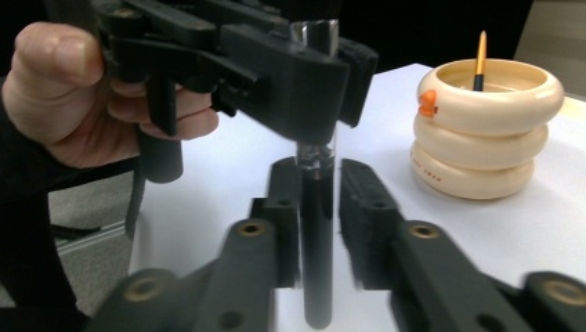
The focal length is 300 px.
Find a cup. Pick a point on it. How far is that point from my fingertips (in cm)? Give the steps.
Where the fingertips would meet: pixel (316, 183), depth ~ 11.2 cm
Cup: pixel (478, 127), depth ~ 22.2 cm
Ahead = object depth - fingertip depth = 22.2 - 11.2 = 11.0 cm
Right of the fingertips ~ 13.0 cm
Down from the fingertips ~ -3.4 cm
Total distance = sqrt(ahead**2 + right**2 + down**2) = sqrt(11.0**2 + 13.0**2 + (-3.4)**2) = 17.4 cm
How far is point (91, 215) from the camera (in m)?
1.506
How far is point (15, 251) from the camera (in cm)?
36.5
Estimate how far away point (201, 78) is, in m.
0.093
